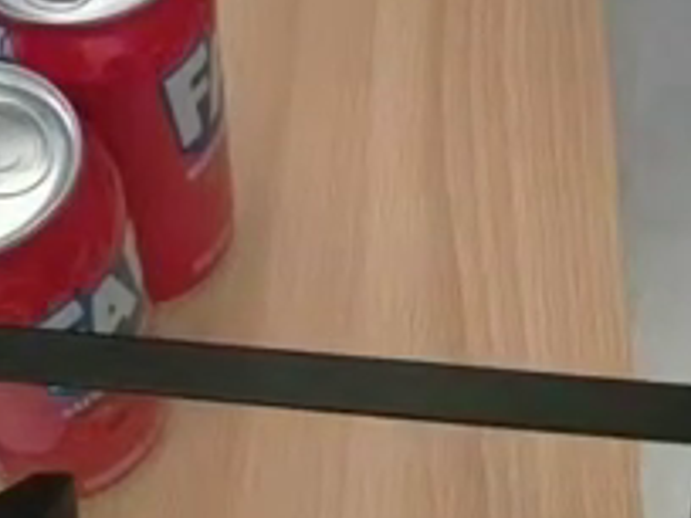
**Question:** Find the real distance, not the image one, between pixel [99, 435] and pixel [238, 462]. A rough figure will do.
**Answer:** 6 cm.

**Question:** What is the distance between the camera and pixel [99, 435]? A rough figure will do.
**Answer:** 28 cm.

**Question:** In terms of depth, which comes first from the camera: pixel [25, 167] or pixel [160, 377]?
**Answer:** Pixel [160, 377].

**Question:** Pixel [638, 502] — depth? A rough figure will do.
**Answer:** 32 cm.

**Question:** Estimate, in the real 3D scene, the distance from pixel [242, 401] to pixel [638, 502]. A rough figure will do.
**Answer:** 18 cm.

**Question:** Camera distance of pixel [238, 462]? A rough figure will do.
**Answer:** 32 cm.

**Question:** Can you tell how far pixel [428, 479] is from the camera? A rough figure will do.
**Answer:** 32 cm.

